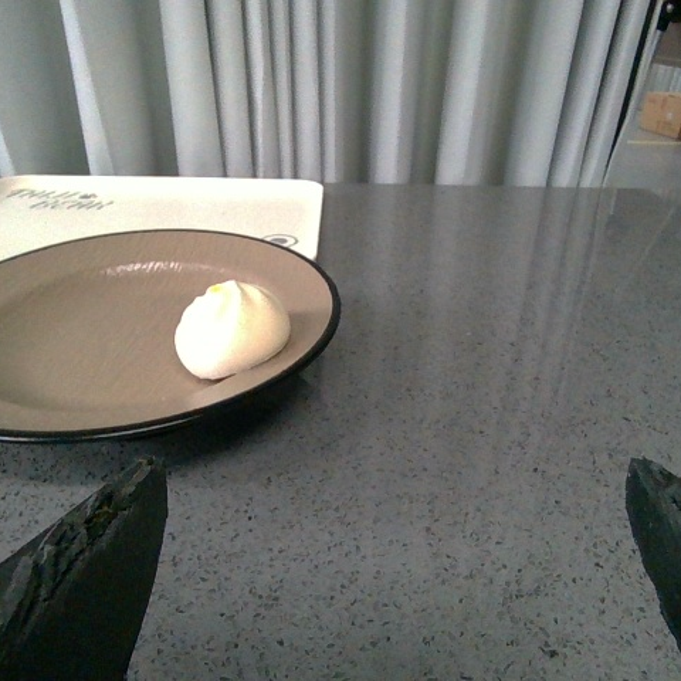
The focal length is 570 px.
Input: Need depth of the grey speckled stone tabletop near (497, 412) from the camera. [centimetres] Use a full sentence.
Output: The distance from the camera to the grey speckled stone tabletop comes out to 30.6 cm.
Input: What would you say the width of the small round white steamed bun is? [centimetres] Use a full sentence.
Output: The width across the small round white steamed bun works out to 5.7 cm.
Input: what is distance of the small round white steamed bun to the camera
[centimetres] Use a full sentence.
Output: As far as I can tell, the small round white steamed bun is 25.8 cm from the camera.
